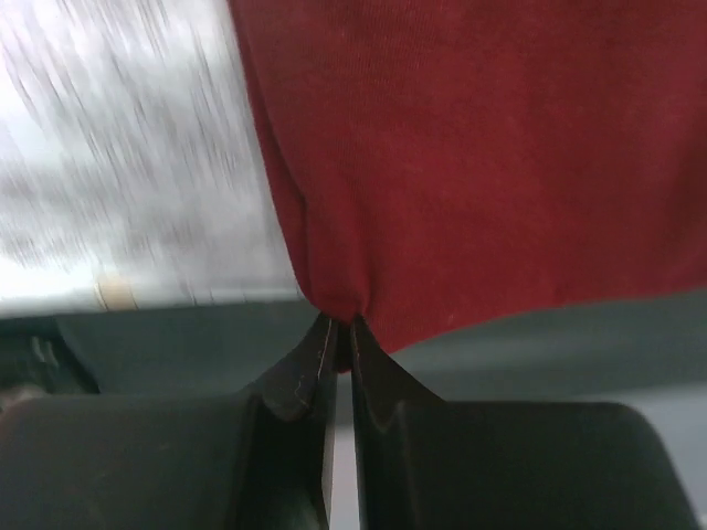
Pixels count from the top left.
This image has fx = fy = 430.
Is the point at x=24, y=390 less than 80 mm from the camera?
no

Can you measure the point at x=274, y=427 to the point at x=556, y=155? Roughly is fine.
126 mm

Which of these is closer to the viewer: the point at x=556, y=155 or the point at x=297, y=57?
the point at x=297, y=57

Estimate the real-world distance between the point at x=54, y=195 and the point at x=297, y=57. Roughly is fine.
81 mm

